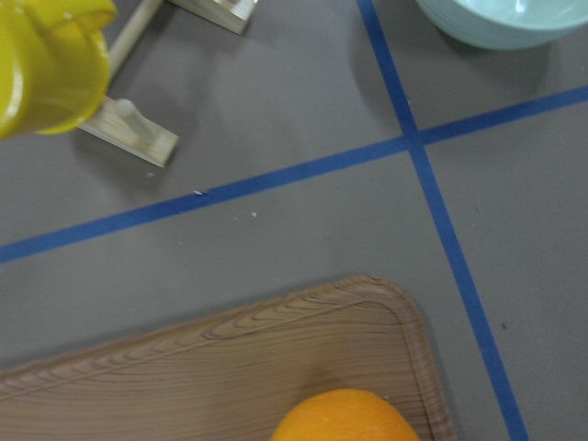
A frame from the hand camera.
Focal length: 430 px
how far is pixel (x=582, y=164) from pixel (x=16, y=285) in real life
a. 14.1 cm
b. 34.8 cm
c. 54.8 cm
d. 22.1 cm
b
Which one is less deep in the scene, pixel (x=353, y=309) or pixel (x=209, y=50)?
a. pixel (x=353, y=309)
b. pixel (x=209, y=50)
a
Who is nearer to the camera, pixel (x=36, y=123) or pixel (x=582, y=164)?
a. pixel (x=582, y=164)
b. pixel (x=36, y=123)
b
How far is pixel (x=16, y=285) from me, looking through this camera?
a. 44.8 cm
b. 24.1 cm
b
How far off is pixel (x=36, y=123) from pixel (x=168, y=130)?
a. 17.1 cm
b. 4.9 cm
c. 31.9 cm
d. 9.1 cm
d
How far from the camera would you say pixel (x=168, y=130) is?
a. 50.0 cm
b. 26.1 cm
b
How far away does pixel (x=441, y=194) sit from the point where this was shot?
a. 26.2 cm
b. 39.0 cm
a
